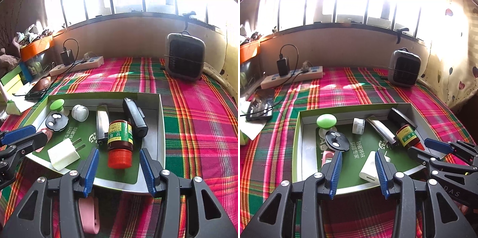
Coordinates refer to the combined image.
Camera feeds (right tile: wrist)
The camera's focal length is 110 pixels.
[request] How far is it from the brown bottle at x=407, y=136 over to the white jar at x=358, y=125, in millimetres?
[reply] Best guess: 86 mm.
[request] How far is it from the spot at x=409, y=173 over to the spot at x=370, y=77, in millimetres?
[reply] Best guess: 365 mm.
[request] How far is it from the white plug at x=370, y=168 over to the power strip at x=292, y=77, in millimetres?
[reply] Best guess: 383 mm.
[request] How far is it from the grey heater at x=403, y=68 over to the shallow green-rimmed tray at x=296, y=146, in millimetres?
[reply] Best guess: 389 mm.
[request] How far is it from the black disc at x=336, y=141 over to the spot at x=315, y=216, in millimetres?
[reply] Best guess: 130 mm.
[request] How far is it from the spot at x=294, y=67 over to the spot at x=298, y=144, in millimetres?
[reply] Best guess: 464 mm.
